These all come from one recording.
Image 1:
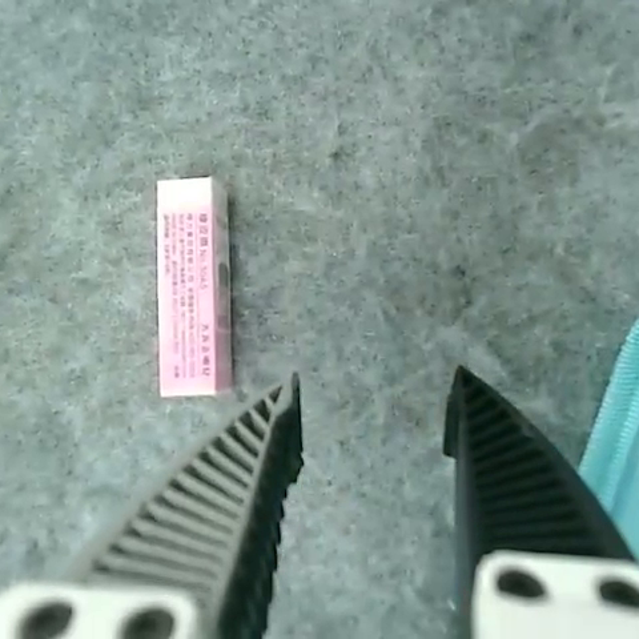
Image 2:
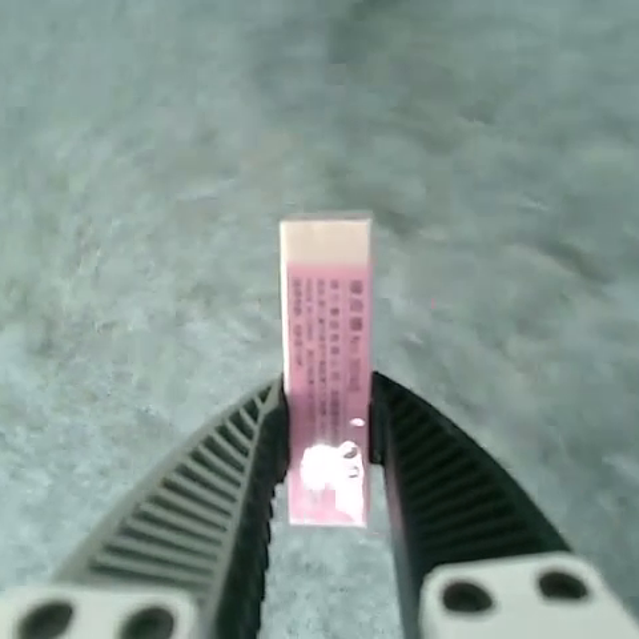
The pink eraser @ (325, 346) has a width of 2 cm.
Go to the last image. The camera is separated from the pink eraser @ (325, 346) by 12 cm.
